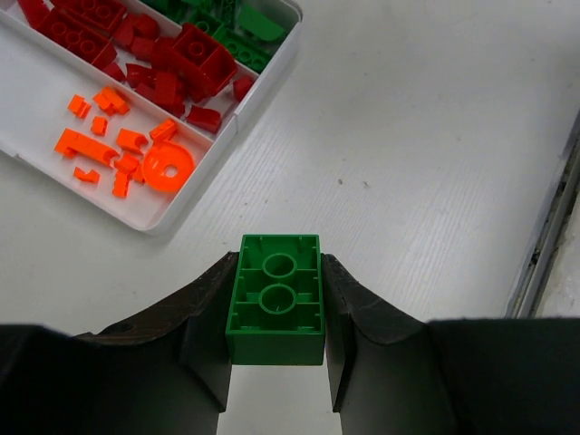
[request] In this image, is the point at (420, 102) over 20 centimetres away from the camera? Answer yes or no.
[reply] yes
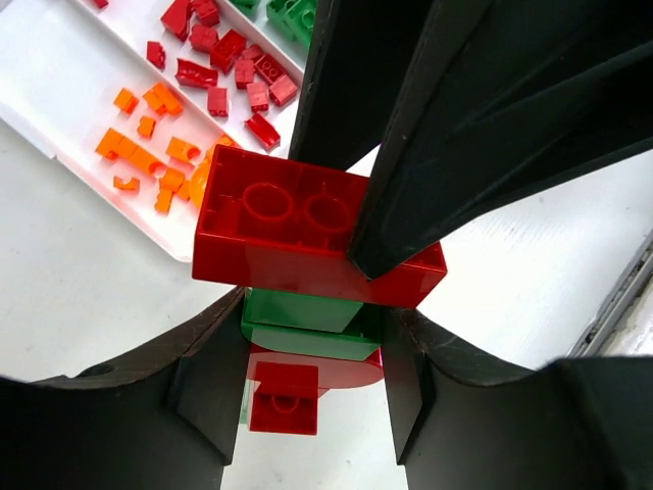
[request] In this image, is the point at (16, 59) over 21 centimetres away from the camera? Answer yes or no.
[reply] yes
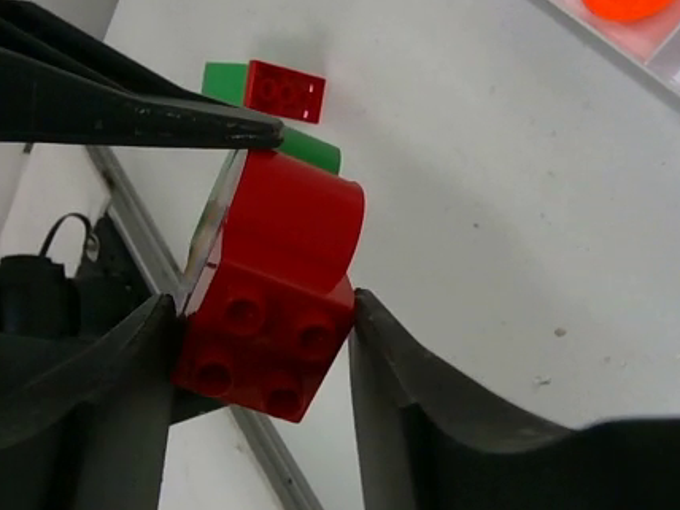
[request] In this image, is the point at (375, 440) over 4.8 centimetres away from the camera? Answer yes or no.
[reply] yes
